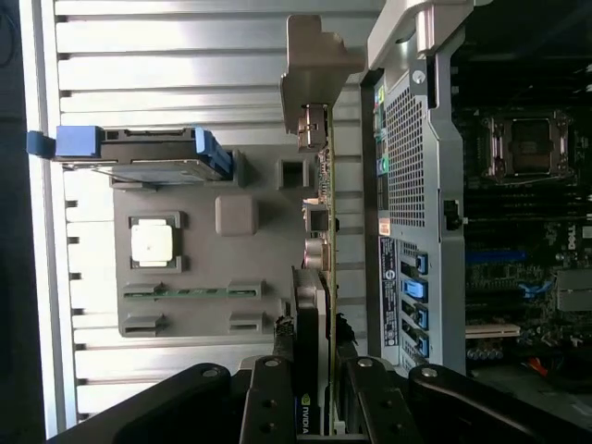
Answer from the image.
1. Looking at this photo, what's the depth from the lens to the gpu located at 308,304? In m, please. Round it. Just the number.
0.14
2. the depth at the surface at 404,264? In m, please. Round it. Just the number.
0.39
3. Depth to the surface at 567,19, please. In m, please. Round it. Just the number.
0.30
